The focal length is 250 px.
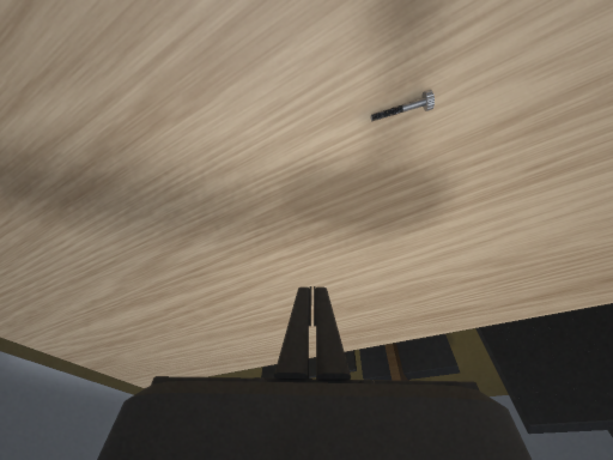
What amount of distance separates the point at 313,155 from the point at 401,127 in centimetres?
6.5

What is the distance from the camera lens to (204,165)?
197mm

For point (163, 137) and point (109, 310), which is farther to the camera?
point (109, 310)

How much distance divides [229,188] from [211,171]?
0.064ft

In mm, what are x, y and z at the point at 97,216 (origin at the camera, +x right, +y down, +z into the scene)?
(-200, -13, 236)

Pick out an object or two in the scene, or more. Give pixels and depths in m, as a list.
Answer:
- bolt (423, 101): 0.154 m

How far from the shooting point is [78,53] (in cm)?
15.0

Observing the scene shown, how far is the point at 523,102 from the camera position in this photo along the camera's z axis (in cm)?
16.0

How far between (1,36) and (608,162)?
414 millimetres

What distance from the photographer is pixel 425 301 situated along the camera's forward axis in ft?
1.028

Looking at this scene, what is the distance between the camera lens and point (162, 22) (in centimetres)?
13.9

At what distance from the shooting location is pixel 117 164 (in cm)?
19.9

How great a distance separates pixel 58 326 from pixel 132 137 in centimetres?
40.3

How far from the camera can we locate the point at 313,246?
0.254 m

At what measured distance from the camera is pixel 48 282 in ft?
1.021

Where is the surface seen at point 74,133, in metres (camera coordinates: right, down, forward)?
(-0.172, -0.072, 0.183)

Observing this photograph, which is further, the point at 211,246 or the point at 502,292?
the point at 502,292

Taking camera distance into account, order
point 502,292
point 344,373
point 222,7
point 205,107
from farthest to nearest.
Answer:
point 502,292 > point 205,107 > point 222,7 > point 344,373
